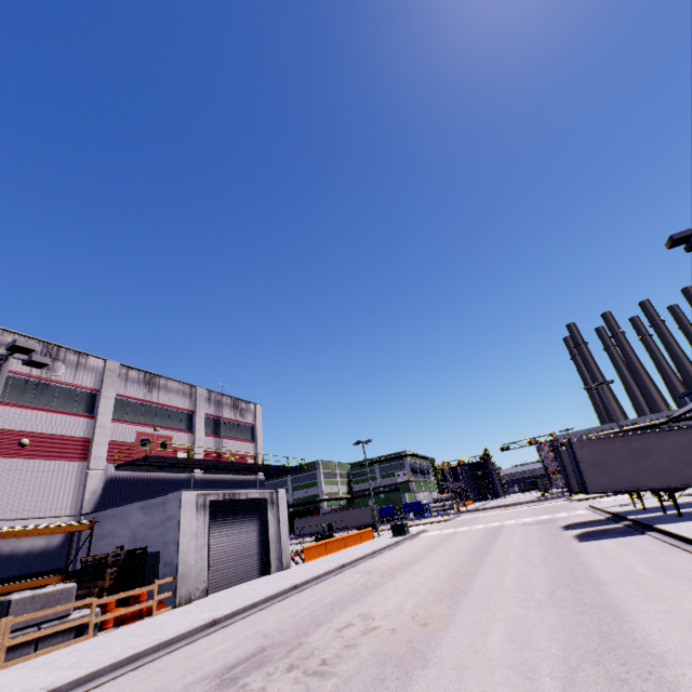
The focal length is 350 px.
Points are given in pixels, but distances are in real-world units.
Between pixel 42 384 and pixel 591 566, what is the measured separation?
28358 millimetres

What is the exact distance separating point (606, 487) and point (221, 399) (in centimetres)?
3002

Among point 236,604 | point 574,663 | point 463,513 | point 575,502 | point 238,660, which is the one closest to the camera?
point 574,663

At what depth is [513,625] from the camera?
7656 millimetres

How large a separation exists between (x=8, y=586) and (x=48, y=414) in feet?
28.7

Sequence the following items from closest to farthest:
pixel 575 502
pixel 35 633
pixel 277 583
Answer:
pixel 35 633 < pixel 277 583 < pixel 575 502

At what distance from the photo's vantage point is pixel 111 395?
23.9 meters

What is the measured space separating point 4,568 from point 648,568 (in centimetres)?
2653

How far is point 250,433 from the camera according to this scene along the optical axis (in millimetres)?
35969

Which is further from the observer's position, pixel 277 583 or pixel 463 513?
pixel 463 513

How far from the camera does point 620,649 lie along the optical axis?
586 centimetres

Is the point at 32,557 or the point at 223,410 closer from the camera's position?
the point at 32,557

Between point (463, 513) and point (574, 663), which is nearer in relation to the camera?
point (574, 663)

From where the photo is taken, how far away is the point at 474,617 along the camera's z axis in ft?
28.0

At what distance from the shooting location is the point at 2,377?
41.2 feet

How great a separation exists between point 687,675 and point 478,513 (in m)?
55.7

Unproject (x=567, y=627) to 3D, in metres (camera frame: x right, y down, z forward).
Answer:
(4.51, 5.75, 7.06)

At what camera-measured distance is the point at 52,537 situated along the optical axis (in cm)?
1872

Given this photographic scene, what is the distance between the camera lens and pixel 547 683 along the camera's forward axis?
17.1 feet

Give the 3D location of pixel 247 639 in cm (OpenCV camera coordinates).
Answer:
(-286, 848, 1000)

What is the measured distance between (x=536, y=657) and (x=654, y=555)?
29.0 ft

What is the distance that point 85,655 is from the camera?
33.4 ft

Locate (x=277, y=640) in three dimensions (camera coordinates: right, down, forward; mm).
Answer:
(-1873, 8037, 9438)
